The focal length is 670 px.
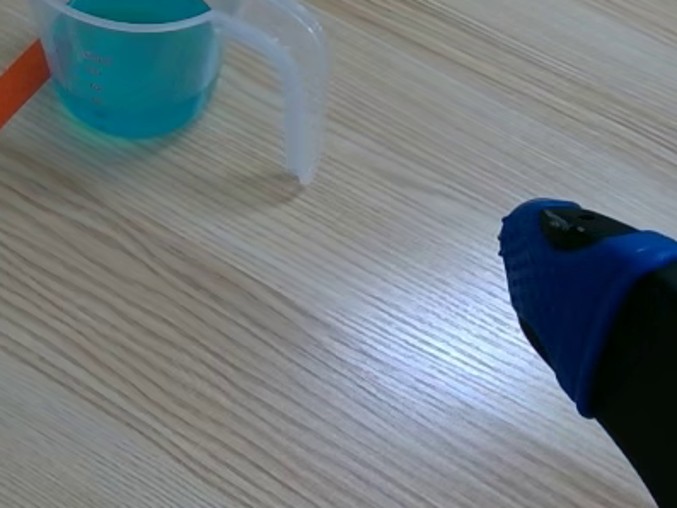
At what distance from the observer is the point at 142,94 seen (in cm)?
26.5

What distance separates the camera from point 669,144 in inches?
14.47

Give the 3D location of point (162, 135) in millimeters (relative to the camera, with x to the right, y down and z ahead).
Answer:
(-85, -57, 314)

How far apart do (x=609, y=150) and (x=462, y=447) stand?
0.586 ft

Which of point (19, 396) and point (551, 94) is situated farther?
point (551, 94)

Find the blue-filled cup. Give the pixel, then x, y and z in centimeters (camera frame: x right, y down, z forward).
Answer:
(137, 5), at (-9.4, -11.6, 30.0)

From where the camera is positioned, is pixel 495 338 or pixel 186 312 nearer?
pixel 186 312

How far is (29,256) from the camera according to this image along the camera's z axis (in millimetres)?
281

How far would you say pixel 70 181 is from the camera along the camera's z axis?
0.974ft

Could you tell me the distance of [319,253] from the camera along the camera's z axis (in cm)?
30.7

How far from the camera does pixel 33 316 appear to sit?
27.2cm

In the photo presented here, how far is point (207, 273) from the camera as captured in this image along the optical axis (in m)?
0.293

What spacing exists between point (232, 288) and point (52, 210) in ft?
0.292

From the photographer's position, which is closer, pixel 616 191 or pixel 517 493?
pixel 517 493

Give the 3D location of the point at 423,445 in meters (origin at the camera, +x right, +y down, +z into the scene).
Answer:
(0.035, 0.079, 0.284)

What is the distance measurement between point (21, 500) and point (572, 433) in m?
0.224

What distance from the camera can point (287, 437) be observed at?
0.901 ft

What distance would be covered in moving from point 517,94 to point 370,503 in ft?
0.730
